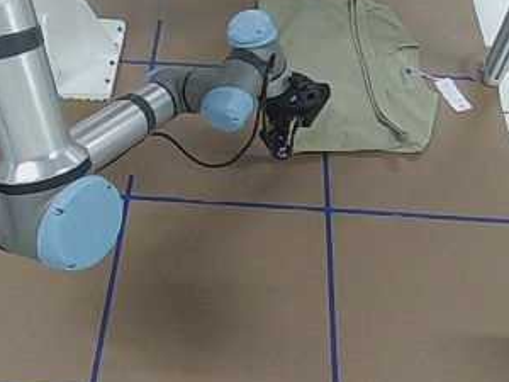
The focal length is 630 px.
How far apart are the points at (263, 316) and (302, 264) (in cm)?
13.3
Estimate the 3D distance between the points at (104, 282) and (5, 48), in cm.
56.9
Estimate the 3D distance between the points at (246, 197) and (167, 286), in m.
0.251
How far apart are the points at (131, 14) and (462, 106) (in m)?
0.826
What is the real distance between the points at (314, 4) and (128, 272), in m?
0.856
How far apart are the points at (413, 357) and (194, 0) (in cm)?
105.0
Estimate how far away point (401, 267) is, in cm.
115.8
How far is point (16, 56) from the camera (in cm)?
65.9
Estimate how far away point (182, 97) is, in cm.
104.7
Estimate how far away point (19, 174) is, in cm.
70.3
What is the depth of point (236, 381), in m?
1.031
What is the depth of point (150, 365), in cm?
104.7
